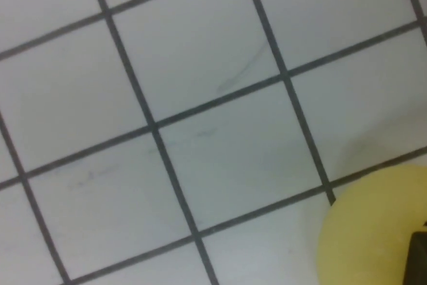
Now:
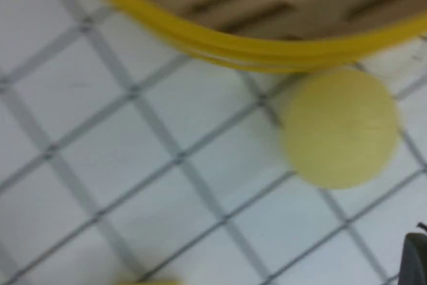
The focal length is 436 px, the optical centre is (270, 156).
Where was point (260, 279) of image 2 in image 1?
out of view
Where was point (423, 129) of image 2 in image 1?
out of view
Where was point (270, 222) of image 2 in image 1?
out of view
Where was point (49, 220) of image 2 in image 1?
out of view
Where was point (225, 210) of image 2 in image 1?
out of view
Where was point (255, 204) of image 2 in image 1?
out of view
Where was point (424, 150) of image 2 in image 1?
out of view
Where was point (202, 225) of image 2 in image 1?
out of view
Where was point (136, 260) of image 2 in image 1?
out of view
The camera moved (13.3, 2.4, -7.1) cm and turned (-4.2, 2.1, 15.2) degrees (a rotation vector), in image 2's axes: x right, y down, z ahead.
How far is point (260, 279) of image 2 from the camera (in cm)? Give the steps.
Match in image 1: out of view, so can't triangulate
Depth ≈ 23.3 cm
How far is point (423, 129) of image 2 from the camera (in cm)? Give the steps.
Match in image 1: out of view, so can't triangulate
Depth ≈ 22.6 cm
